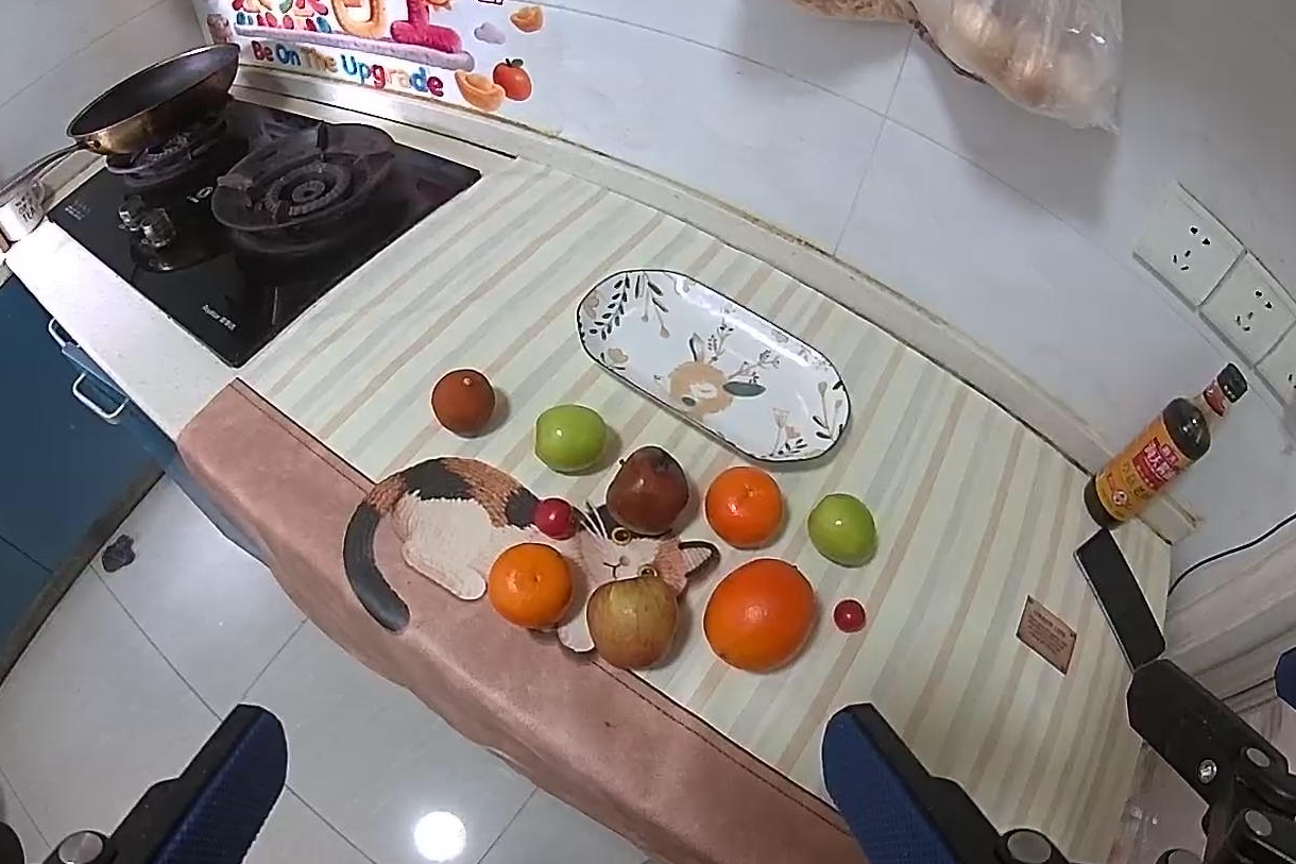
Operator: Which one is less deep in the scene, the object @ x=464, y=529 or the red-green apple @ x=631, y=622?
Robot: The red-green apple
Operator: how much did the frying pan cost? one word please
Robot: unknown
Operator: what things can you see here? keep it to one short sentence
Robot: there's a gas stove with a pan, a patterned plate, assorted fruit, a sauce bottle, wall sockets and parts of a gripper on or around a striped counter.
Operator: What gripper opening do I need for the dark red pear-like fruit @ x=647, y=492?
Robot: 6.2 cm
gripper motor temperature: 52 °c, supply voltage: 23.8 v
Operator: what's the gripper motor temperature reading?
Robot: 52 °c
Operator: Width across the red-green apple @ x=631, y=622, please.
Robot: 6.7 cm
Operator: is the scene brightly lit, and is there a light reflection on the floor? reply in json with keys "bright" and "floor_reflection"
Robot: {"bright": true, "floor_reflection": true}
